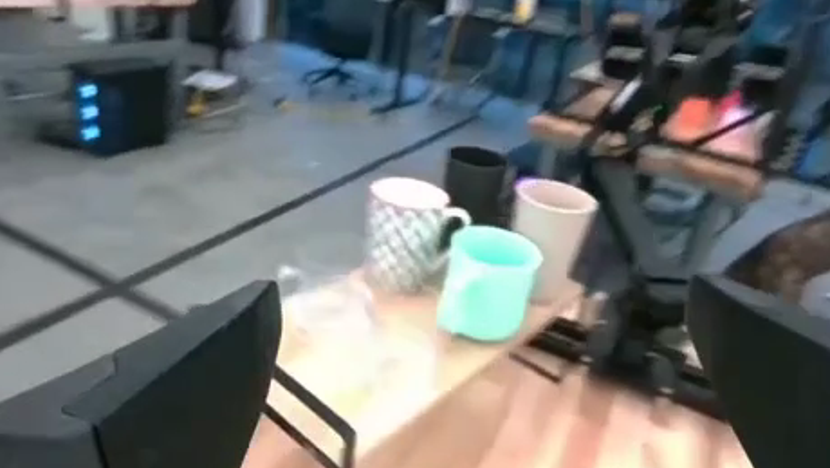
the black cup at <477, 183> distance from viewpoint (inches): 26.4
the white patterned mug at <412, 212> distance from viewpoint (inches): 23.3
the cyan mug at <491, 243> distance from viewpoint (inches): 23.7
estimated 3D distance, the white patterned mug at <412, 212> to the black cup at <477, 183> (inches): 4.4
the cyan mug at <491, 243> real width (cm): 8.2
